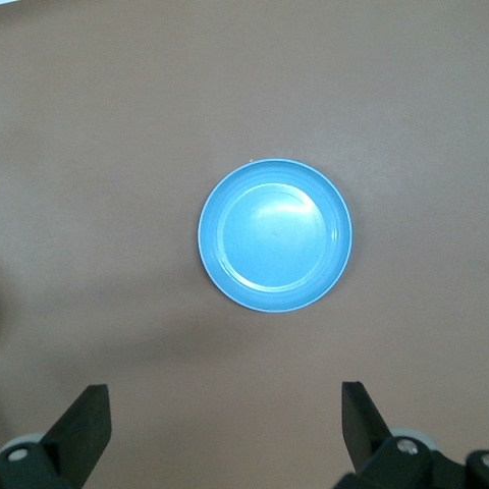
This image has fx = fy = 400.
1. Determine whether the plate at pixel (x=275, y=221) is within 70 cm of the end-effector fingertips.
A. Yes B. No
A
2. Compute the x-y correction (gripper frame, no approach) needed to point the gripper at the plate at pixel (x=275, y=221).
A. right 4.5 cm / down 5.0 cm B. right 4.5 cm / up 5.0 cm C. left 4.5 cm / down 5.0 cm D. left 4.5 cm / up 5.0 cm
B
